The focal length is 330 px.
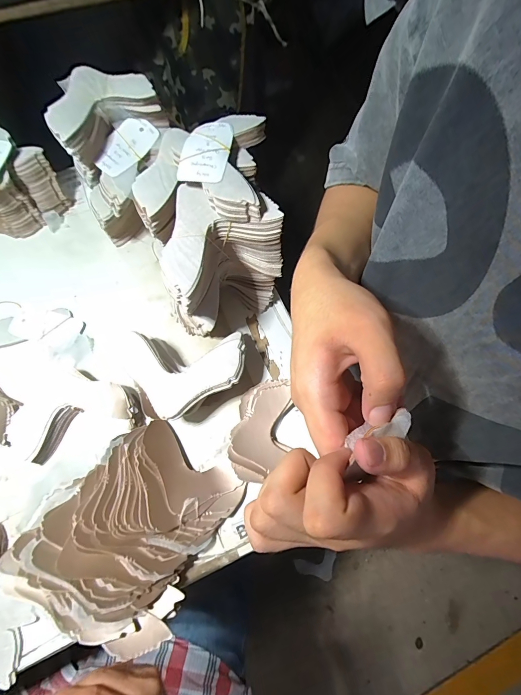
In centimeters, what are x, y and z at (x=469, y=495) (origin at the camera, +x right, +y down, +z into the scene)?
(16.1, 11.4, 23.9)

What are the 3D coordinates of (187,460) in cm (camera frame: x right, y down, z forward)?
(-9.9, 15.5, 44.0)

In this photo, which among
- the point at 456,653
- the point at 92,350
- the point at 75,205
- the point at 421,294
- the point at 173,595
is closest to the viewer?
the point at 421,294

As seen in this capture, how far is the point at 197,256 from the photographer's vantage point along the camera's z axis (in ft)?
1.198

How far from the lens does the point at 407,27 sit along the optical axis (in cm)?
23.2

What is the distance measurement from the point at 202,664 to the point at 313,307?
0.632 m

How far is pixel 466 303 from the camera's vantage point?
8.46 inches

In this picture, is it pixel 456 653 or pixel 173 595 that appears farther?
pixel 456 653

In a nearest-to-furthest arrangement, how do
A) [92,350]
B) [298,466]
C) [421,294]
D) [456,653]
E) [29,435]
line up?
[298,466] → [421,294] → [29,435] → [92,350] → [456,653]

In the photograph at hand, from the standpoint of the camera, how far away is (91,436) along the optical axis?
0.450 m

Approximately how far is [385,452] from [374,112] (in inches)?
11.52

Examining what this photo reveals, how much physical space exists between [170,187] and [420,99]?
267mm

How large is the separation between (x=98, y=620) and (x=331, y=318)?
379 millimetres

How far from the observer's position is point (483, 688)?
1.017 m

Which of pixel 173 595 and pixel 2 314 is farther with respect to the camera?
pixel 2 314

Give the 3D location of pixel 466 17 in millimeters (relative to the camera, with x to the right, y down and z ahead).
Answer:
(116, -183, 185)

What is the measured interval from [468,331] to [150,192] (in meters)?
0.352

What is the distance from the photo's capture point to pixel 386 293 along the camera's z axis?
0.878 feet

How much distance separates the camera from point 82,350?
49.5 cm

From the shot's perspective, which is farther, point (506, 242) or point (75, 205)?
point (75, 205)

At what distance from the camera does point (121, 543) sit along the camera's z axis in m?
0.355

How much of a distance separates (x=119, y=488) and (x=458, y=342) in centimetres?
38.6

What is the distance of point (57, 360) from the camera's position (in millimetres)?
485
